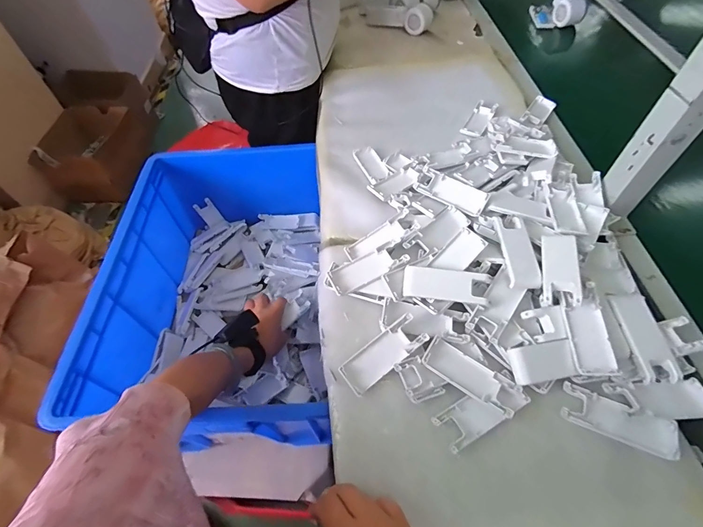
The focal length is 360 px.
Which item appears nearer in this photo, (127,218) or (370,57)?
(127,218)

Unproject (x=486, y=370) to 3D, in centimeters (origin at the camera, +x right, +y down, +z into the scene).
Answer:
(15.2, 12.0, 41.6)

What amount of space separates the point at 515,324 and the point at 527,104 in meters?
0.47

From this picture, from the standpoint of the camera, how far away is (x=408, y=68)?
2.585ft

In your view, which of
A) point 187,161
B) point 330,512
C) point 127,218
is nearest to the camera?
point 330,512

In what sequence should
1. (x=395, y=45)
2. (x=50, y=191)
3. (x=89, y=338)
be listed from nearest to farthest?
(x=89, y=338), (x=395, y=45), (x=50, y=191)

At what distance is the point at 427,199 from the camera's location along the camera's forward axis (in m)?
0.54

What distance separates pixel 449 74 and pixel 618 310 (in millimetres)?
586

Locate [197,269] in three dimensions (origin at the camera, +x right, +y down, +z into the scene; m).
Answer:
(-0.339, 0.011, 0.799)

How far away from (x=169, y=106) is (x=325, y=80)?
5.112 ft

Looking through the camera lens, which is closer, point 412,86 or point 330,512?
point 330,512

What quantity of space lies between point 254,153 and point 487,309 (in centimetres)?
56.7

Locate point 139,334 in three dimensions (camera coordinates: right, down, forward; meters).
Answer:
(-0.374, 0.124, 0.641)

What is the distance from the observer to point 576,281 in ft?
1.38

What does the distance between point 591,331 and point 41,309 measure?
4.317 feet

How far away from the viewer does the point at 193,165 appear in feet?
2.48

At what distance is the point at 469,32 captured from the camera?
871 millimetres

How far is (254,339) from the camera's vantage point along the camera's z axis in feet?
1.85

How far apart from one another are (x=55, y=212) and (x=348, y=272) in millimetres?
1436

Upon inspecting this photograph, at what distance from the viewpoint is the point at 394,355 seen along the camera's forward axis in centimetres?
42.4

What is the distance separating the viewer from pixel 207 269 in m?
0.80

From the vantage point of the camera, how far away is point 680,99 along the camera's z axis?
0.40m

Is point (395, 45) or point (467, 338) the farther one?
point (395, 45)
